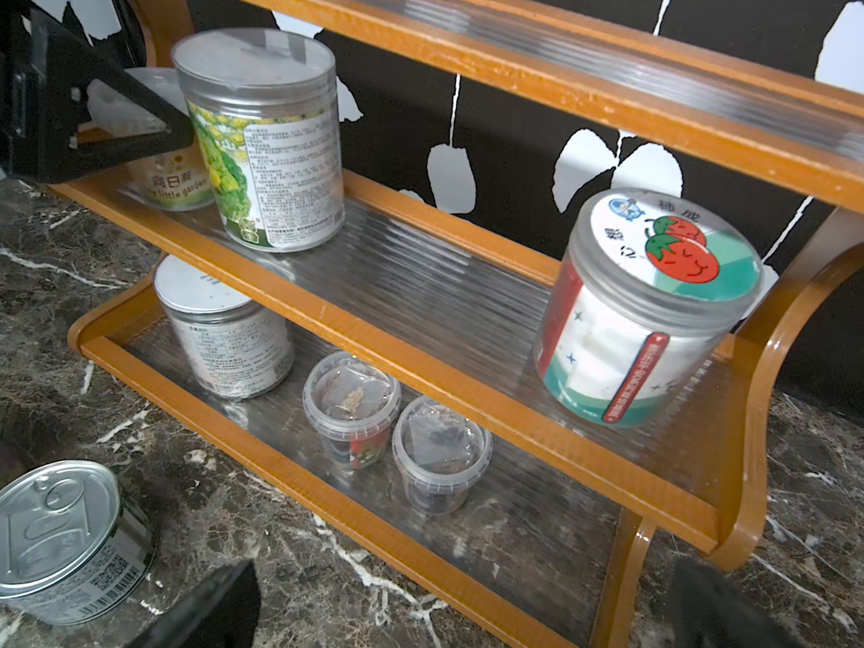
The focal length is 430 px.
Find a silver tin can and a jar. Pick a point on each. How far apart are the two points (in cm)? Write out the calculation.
Silver tin can: at (58, 545), depth ≈ 24.6 cm
Jar: at (656, 285), depth ≈ 17.1 cm
Gap across the image ≈ 33.7 cm
Depth gap = 24.6 - 17.1 = 7.5 cm
Total distance = √(gap across the image² + depth gap²) = √(33.7² + 7.5²) = 34.5 cm
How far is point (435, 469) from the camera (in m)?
0.281
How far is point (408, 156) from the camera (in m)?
0.576
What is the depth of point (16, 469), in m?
0.310
